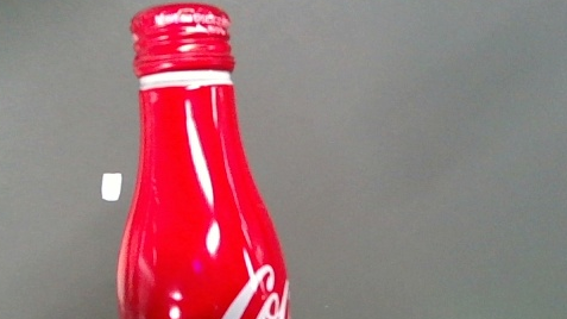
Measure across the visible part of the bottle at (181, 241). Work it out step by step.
True size ≈ 4.3 cm
Opposite edges: (123, 241), (277, 241)
Apparent size = 277 - 123 = 154 px
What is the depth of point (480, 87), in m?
0.520
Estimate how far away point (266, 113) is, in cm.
49.0
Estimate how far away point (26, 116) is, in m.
0.455
